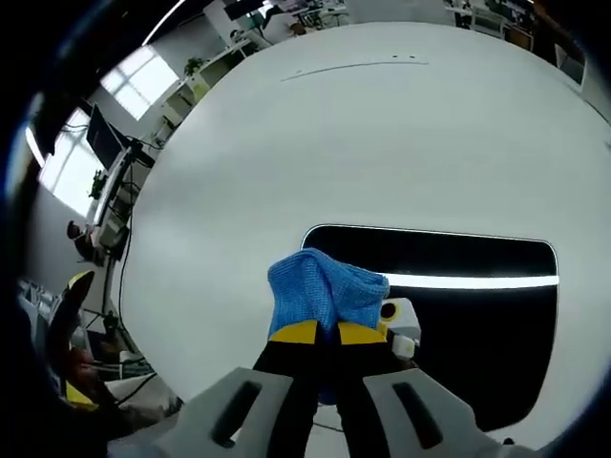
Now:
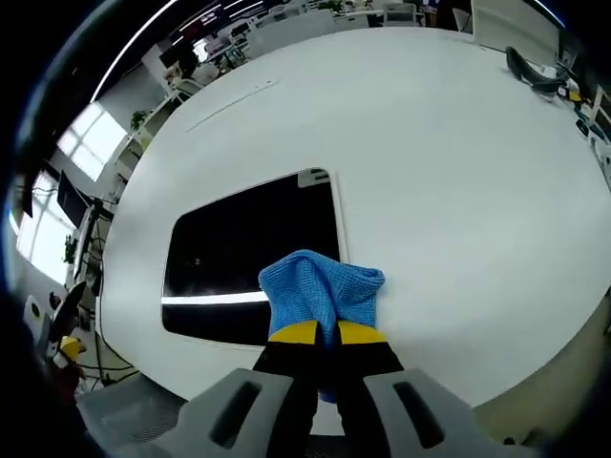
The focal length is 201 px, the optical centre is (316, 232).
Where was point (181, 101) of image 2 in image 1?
[244, 55]
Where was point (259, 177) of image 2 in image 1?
[482, 224]
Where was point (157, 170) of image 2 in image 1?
[239, 121]
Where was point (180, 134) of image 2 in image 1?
[278, 83]
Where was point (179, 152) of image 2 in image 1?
[284, 106]
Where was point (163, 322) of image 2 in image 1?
hidden
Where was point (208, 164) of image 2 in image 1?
[370, 149]
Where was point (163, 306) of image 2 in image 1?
hidden
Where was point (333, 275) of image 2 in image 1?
moved
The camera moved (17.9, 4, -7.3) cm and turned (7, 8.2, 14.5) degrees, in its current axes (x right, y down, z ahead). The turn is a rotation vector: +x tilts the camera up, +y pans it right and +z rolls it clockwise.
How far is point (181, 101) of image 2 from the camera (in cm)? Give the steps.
Match in image 1: (244, 55)
Lens distortion: too large to triangulate
Depth ~ 234.5 cm
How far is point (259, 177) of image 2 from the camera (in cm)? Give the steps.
Match in image 1: (482, 224)
Lens distortion: too large to triangulate
Depth ~ 21.8 cm
